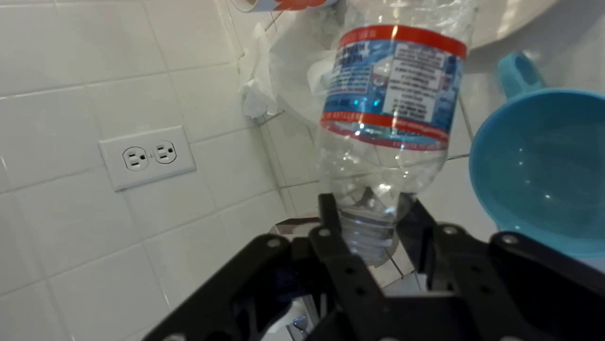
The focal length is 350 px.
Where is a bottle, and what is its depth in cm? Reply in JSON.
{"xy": [392, 90], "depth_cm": 13.6}
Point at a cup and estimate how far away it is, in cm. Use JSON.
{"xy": [539, 166], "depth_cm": 23.6}
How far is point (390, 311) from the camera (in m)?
0.08
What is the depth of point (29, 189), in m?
0.41
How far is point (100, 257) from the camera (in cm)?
43.5
